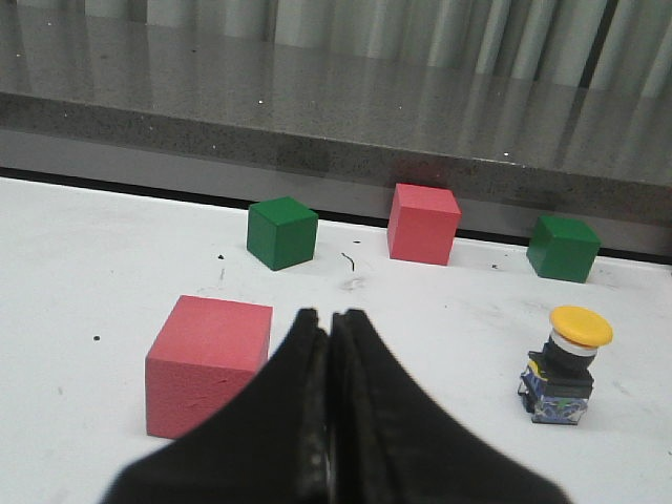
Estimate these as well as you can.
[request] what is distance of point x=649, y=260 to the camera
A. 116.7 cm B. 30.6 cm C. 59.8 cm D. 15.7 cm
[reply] C
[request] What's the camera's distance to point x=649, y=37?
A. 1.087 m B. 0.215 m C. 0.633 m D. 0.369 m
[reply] A
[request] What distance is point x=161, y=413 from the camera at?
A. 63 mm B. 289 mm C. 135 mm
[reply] B
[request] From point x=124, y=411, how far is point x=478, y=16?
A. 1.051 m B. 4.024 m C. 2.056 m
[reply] A
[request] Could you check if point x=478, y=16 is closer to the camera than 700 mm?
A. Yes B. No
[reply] B
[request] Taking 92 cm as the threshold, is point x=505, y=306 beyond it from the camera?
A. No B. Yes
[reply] A
